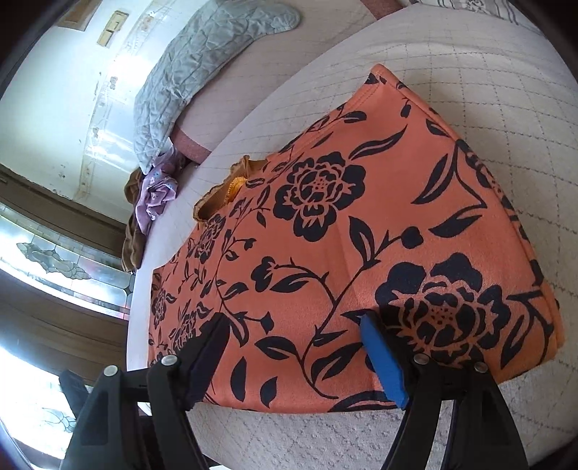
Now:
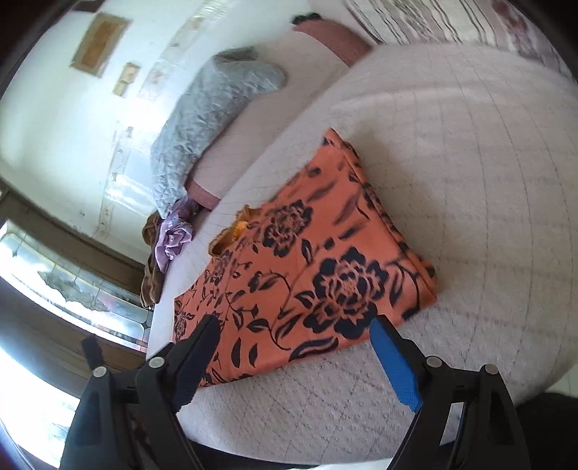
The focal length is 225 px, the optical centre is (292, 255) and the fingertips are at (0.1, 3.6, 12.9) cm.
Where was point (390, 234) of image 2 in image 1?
[519, 242]
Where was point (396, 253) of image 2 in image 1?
[529, 281]
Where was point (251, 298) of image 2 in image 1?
[259, 301]
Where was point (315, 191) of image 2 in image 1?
[364, 142]
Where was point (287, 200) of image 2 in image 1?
[312, 151]
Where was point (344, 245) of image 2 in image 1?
[442, 247]
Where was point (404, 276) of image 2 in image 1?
[532, 323]
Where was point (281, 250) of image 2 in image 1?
[309, 228]
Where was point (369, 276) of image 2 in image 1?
[481, 307]
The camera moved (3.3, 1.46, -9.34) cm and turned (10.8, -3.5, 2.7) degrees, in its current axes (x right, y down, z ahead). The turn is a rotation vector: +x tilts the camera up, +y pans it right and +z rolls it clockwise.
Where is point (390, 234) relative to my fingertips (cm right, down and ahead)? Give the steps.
In image 1: (519, 242)
Lens distortion: too large to triangulate
Depth ≈ 14.8 cm
Right of the camera ≈ 6.9 cm
Down from the camera ≈ -1.4 cm
Offset = (right, down, depth) - fingertips = (6.9, -1.4, 14.8) - (0.1, 3.6, 12.9) = (6.8, -5.0, 1.9) cm
Would the fingertips close on that exact spot? no
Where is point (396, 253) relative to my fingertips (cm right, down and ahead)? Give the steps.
In image 1: (529, 281)
Lens distortion: too large to triangulate
Depth ≈ 13.8 cm
Right of the camera ≈ 6.9 cm
Down from the camera ≈ -0.1 cm
Offset = (right, down, depth) - fingertips = (6.9, -0.1, 13.8) - (0.1, 3.6, 12.9) = (6.8, -3.7, 0.9) cm
Would the fingertips close on that exact spot? no
